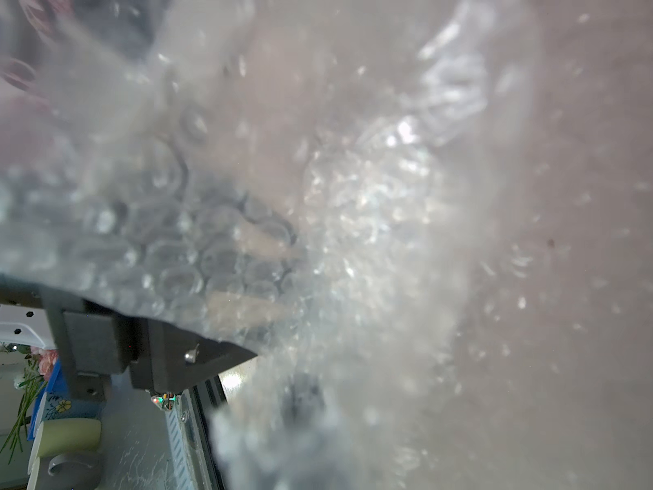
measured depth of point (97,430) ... 22.2 in.
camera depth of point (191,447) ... 13.2 in.
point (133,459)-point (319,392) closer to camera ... Point (319,392).
